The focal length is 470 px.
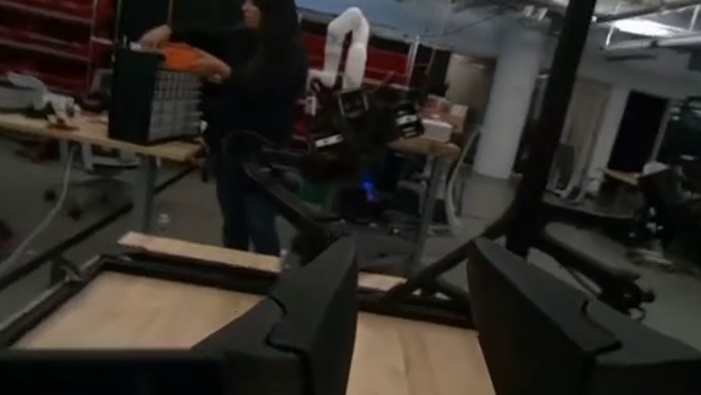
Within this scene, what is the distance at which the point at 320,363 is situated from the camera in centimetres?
6.7

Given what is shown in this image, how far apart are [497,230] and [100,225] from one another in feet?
9.863

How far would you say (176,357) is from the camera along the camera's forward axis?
38 millimetres

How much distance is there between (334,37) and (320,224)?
188.8 centimetres

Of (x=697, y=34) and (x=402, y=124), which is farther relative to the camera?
(x=697, y=34)

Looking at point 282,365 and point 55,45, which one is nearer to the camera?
point 282,365

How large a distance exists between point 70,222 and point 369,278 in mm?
2844

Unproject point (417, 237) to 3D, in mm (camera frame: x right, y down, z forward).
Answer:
(422, 248, 2941)

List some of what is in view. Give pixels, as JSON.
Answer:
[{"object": "person", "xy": [253, 106]}]

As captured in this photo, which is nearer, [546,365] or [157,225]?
[546,365]

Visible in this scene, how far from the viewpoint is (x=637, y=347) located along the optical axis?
0.189 ft

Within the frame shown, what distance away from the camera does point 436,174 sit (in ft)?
9.150

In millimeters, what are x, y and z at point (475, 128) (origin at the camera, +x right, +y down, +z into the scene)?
(1354, -748, 4996)

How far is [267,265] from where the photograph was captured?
0.986 meters

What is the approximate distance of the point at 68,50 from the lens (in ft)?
14.289

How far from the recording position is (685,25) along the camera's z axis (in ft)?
14.481

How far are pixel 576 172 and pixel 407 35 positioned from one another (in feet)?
7.778

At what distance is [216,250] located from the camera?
3.310ft
